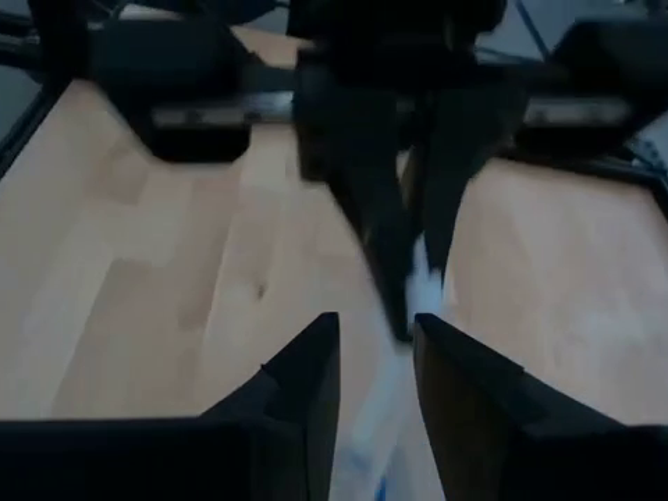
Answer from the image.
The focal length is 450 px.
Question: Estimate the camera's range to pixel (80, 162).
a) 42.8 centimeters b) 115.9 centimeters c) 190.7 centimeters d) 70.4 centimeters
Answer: a

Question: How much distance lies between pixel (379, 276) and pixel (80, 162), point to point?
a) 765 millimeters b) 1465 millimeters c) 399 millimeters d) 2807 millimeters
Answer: c

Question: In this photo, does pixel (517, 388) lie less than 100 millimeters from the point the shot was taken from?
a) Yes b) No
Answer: a

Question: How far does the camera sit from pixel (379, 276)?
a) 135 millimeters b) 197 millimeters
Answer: a

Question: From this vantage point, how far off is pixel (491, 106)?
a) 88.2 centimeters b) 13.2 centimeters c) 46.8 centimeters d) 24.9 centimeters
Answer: b

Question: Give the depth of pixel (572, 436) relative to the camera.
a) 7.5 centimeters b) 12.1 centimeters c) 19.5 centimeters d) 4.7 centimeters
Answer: d

